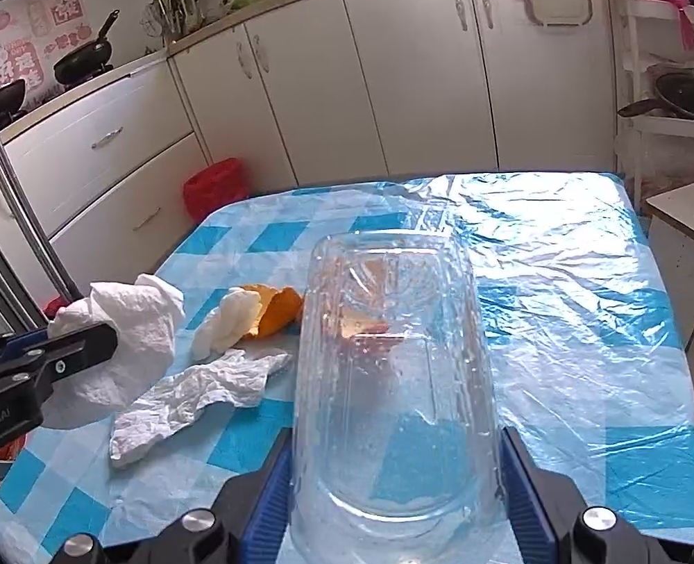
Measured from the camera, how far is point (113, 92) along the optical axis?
1191mm

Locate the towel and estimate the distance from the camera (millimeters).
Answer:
(134, 340), 192 millimeters

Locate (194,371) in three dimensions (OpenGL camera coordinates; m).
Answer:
(-0.110, -0.060, -0.287)

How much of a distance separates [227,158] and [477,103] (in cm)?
93.8

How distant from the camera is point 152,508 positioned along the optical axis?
0.701 ft

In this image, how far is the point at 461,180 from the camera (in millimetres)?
426

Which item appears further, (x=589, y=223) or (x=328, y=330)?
(x=589, y=223)

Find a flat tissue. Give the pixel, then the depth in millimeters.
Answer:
(198, 395), 266 millimeters

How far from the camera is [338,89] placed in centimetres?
126.6

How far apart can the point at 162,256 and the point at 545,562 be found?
1.575m

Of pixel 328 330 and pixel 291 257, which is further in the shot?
pixel 291 257

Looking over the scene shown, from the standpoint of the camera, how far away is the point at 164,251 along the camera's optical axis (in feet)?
4.803

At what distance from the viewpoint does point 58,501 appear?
0.233m

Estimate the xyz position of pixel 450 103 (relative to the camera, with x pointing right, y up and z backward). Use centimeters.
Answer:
(28.6, 53.1, -115.7)

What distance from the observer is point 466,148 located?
48.31 inches

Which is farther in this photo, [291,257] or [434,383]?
[291,257]

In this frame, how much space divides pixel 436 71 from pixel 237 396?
1.134m

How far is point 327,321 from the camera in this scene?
0.126m

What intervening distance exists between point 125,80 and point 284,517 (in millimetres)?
1572

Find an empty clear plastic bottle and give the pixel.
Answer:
(392, 353)
